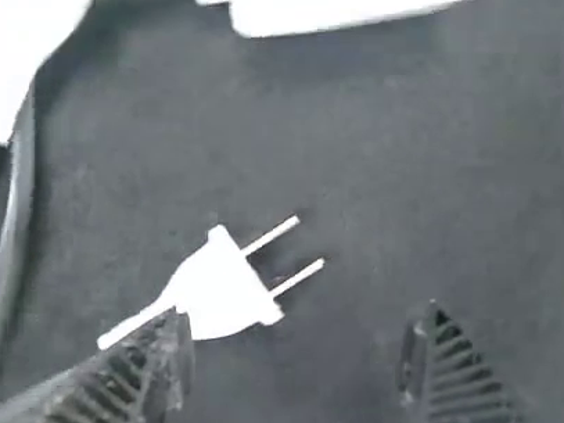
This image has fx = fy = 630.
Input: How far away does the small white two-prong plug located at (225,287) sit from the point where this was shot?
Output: around 149mm
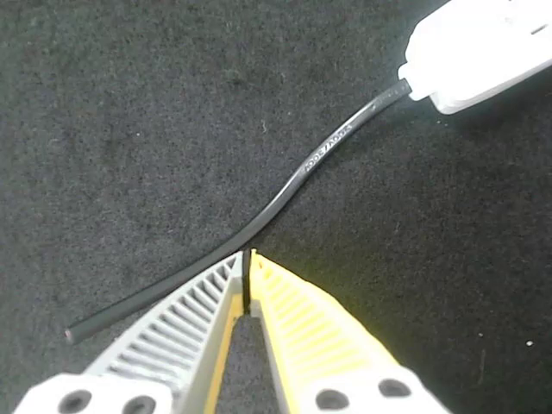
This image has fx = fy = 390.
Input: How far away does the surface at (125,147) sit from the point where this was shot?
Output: around 143mm
